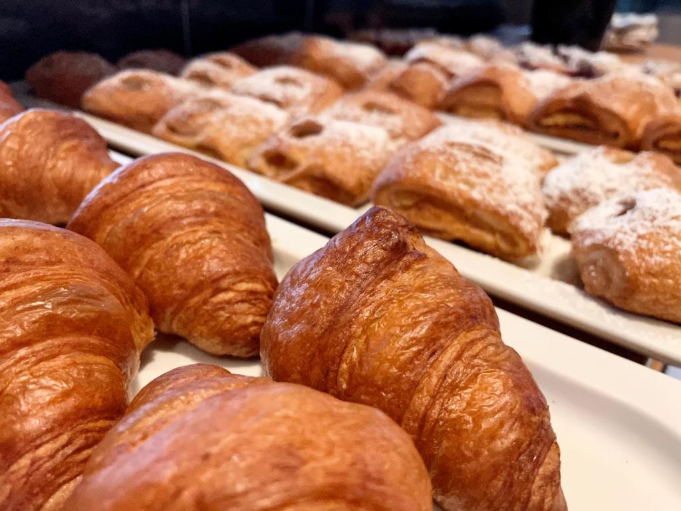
<question>what depth is the croissant located at column 187, row 247 at
Measure in cm. Number only.</question>
<answer>34.4</answer>
<question>Measure the width of the croissant located at column 187, row 247 from the image. Measure in cm. Number only.</question>
<answer>6.3</answer>
